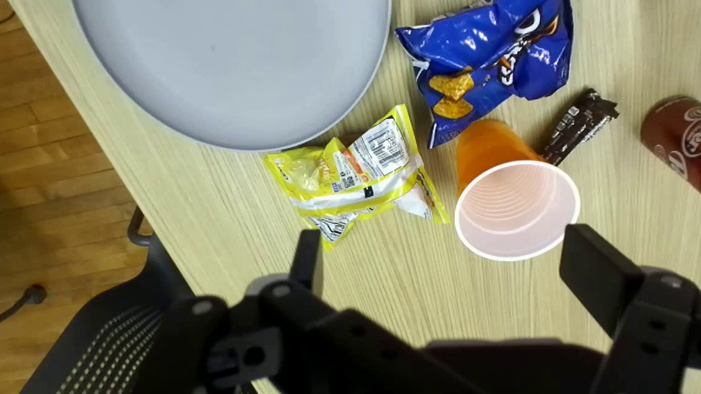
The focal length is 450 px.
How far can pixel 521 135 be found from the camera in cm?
42.3

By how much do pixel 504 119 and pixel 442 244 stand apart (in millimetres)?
156

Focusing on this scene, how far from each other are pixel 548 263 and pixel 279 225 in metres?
0.306

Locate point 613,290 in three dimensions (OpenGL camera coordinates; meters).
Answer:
(0.076, -0.027, -0.127)

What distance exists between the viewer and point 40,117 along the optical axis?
1.449 metres

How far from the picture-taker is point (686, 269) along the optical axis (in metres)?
0.492

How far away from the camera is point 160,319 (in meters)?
0.901

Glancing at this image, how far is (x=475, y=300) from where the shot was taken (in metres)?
0.539

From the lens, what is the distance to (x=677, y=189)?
44.1 centimetres

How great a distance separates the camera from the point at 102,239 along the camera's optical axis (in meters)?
1.707

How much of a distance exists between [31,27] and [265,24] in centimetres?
21.3

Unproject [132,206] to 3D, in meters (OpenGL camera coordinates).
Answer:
(-0.786, -0.034, -1.628)

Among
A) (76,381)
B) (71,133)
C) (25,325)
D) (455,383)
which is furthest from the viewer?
(25,325)

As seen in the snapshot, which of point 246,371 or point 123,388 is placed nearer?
point 246,371

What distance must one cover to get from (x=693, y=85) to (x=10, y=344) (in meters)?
2.606

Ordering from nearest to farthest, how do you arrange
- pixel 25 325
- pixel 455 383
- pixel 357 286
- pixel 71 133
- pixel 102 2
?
pixel 455 383
pixel 102 2
pixel 357 286
pixel 71 133
pixel 25 325

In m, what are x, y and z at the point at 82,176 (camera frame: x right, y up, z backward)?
(-0.928, 0.071, -1.565)

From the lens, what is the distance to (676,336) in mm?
87

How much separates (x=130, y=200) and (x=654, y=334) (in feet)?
5.722

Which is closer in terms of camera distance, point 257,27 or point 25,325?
point 257,27

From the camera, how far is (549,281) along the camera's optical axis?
51.5cm

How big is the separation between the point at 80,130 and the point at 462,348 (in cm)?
166.2
